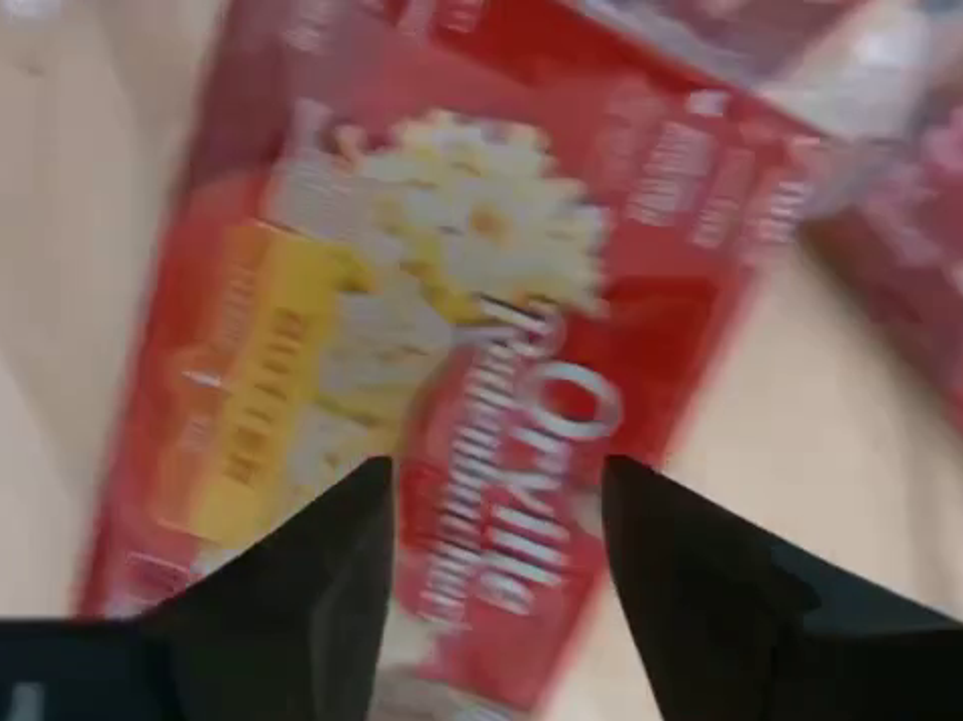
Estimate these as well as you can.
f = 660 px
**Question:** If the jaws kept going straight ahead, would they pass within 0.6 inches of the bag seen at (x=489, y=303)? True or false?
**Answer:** False

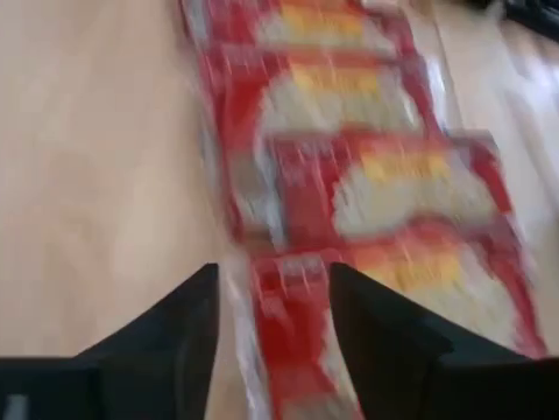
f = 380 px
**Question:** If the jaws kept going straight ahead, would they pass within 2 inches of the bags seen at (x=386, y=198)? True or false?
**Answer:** False

